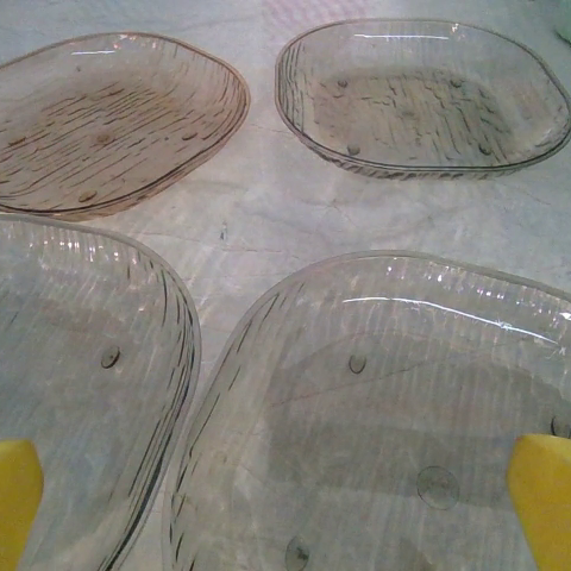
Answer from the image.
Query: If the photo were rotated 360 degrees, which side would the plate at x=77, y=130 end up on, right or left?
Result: left
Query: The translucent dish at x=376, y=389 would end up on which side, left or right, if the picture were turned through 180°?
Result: left
